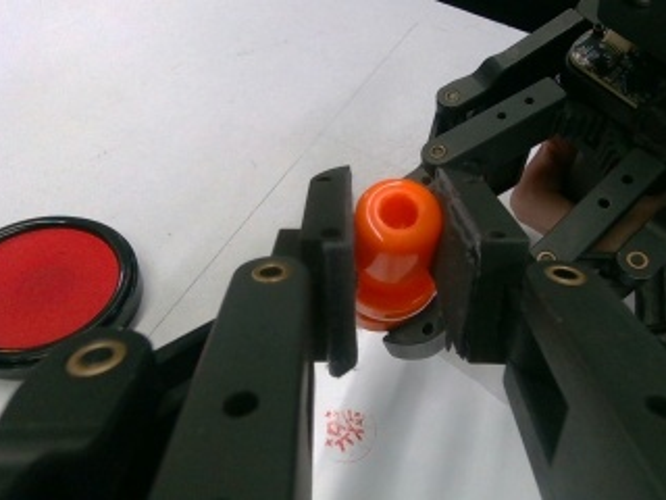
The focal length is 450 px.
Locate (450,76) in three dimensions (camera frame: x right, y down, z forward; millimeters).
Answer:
(91, -134, 341)

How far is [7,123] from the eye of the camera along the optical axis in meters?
0.248

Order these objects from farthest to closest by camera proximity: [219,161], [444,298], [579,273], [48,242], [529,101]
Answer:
1. [219,161]
2. [48,242]
3. [529,101]
4. [444,298]
5. [579,273]

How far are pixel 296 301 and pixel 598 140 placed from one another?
0.405ft

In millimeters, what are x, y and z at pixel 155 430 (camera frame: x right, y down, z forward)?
(-24, 24, 61)

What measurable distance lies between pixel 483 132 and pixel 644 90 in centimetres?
4.5

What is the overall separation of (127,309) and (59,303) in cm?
2.4

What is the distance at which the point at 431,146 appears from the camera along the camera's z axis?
0.139m

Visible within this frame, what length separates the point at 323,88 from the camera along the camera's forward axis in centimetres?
30.8

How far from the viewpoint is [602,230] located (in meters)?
0.115

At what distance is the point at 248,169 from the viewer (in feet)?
0.823

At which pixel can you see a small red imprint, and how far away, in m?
(344, 430), 0.173 m

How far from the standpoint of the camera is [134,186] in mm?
233

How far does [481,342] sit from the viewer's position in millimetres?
82

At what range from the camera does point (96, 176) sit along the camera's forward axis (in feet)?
0.769

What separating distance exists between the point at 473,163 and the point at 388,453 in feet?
0.363

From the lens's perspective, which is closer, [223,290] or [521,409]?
[521,409]
